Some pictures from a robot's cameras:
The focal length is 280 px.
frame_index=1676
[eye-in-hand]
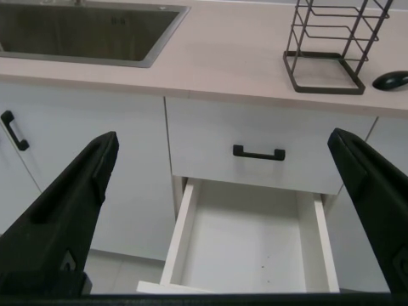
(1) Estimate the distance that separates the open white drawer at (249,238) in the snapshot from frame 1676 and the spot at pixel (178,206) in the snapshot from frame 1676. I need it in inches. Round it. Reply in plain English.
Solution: Roughly 8 inches.
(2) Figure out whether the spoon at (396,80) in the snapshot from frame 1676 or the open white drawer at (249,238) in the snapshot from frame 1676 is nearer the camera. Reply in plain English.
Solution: The spoon is closest.
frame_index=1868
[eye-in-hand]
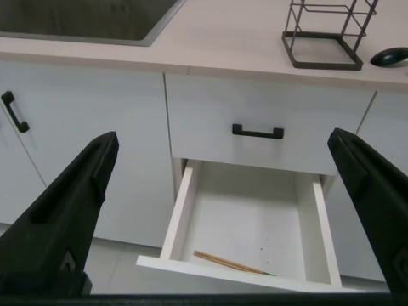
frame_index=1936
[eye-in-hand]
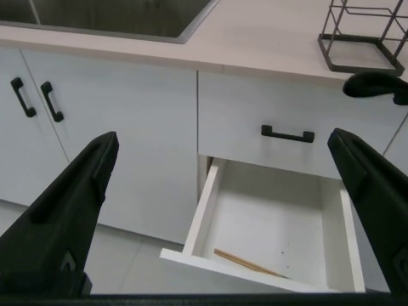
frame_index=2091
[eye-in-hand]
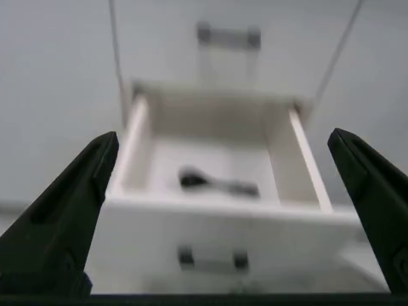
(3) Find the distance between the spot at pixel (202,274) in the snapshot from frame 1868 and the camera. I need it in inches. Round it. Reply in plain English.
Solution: Close to 18 inches.
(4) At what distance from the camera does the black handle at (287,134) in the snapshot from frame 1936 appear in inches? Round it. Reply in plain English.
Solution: 21 inches, roughly.
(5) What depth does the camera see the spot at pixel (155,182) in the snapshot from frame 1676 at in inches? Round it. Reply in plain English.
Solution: Estimated at 26 inches.
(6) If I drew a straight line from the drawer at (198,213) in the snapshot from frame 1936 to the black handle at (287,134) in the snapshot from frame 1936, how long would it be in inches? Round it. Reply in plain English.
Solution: Approximately 10 inches.
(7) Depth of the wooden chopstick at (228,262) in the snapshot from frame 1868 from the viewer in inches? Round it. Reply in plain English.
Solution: It's 26 inches away.
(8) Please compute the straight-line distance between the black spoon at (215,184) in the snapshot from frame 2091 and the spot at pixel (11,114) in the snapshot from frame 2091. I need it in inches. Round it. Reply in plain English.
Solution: Approximately 17 inches.
